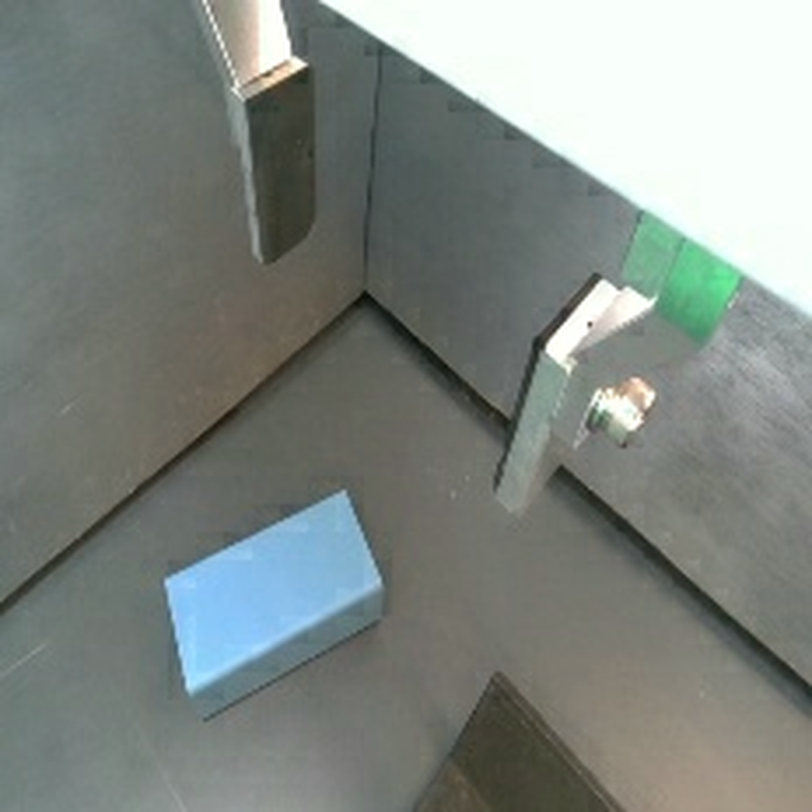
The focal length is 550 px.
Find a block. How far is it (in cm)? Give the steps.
Location: (271, 603)
Edge pixels: (179, 651), (370, 556)
Apparent span = sqrt((370 - 179)^2 + (651 - 556)^2) = 213 px
Physical span: about 9.9 cm
Distance from the camera = focal length * physical span / apparent span = 550 * 9.9 / 213 = 25.6 cm
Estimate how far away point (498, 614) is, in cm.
30.1
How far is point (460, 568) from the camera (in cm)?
31.4
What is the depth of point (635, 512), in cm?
31.5
